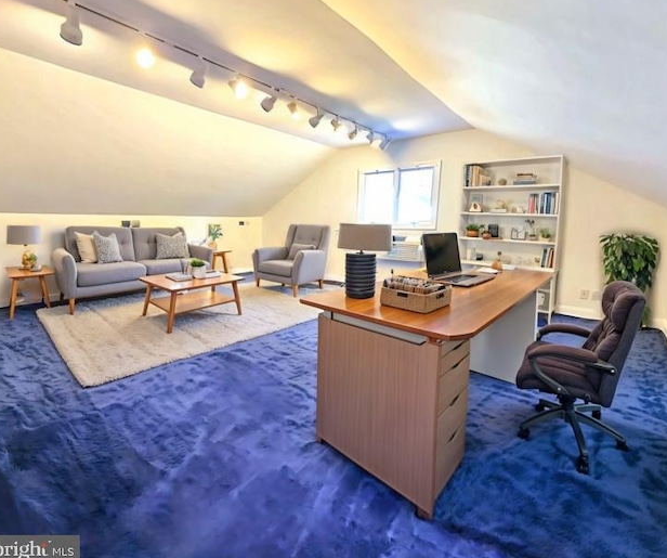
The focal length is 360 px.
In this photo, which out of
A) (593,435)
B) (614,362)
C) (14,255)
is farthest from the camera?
(14,255)

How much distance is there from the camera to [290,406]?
231cm

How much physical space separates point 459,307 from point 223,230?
571 cm

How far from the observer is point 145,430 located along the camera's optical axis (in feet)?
6.64

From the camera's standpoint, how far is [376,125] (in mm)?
4791

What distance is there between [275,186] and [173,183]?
190cm

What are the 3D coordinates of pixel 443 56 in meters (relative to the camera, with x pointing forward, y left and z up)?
(2.21, -0.69, 1.39)

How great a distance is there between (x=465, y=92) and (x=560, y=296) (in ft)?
9.70

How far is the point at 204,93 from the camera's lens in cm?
371

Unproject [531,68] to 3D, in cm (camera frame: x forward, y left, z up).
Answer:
(184, -103, 109)

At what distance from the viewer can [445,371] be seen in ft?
4.81

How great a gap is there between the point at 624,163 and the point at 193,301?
429 cm

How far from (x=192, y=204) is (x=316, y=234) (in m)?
2.13

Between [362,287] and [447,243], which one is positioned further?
[447,243]

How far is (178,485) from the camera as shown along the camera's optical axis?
1.62 metres

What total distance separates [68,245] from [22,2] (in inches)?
121

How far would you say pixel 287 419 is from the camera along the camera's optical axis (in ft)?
7.12

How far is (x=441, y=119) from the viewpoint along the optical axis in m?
4.47

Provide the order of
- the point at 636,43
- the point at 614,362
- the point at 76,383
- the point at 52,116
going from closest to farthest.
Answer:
the point at 636,43
the point at 614,362
the point at 76,383
the point at 52,116

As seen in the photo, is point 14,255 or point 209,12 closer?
point 209,12

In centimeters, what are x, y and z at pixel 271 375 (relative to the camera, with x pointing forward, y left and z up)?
(275, 48, -74)

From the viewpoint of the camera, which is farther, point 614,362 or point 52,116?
point 52,116

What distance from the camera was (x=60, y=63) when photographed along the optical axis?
3.03 metres
